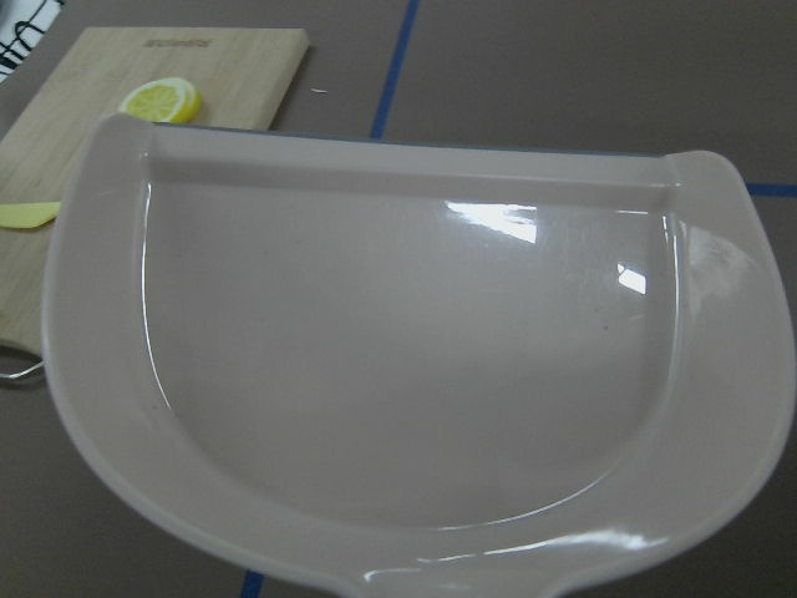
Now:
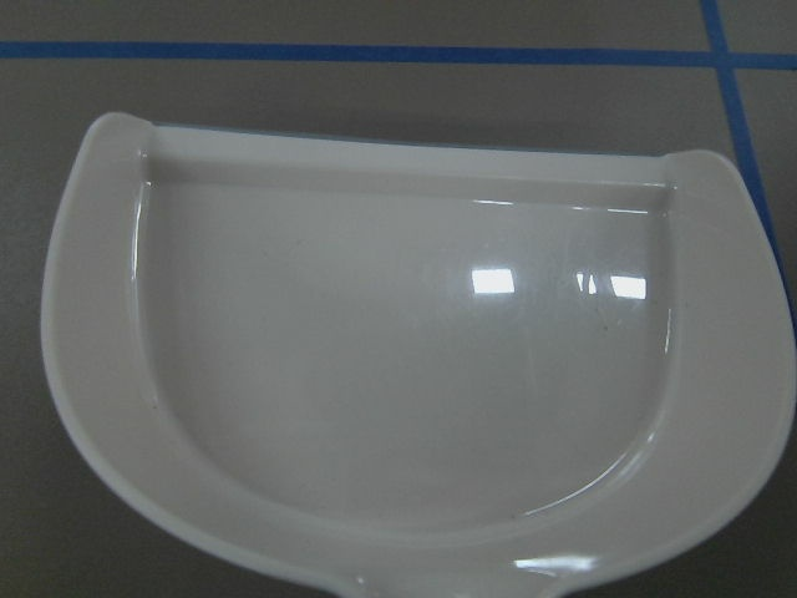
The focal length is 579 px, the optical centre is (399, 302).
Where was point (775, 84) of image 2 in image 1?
out of view
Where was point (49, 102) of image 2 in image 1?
hidden
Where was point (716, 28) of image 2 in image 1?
out of view
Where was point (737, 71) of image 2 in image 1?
out of view
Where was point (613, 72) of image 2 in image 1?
out of view
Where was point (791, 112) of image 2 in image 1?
out of view
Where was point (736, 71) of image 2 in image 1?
out of view
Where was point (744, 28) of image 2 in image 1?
out of view
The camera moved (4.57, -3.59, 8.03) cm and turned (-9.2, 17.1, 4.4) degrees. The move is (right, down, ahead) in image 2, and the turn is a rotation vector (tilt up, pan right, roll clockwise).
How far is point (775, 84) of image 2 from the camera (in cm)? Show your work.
Match in image 1: out of view, so can't triangulate
Depth ≈ 31.5 cm
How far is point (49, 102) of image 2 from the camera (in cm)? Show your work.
Match in image 1: hidden, so can't triangulate
Depth ≈ 27.4 cm
